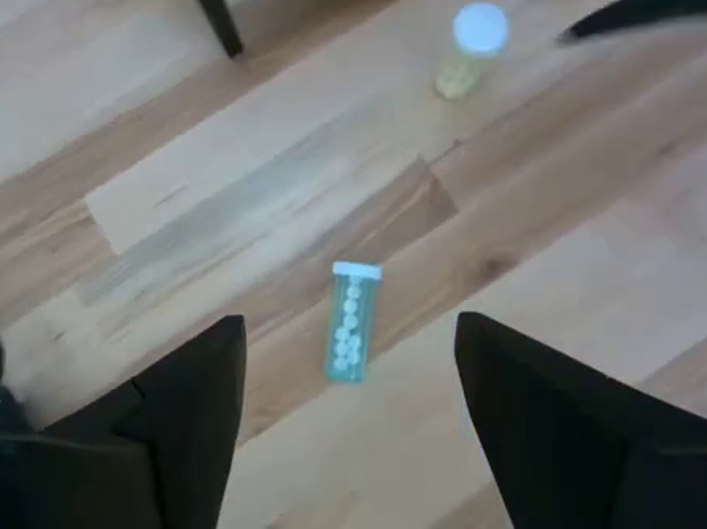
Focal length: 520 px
What's the camera depth reading for the teal bottle?
a) 11 in
b) 20 in
Answer:
a
What's the actual width across the teal bottle in inches? Round it.
Answer:
1 in
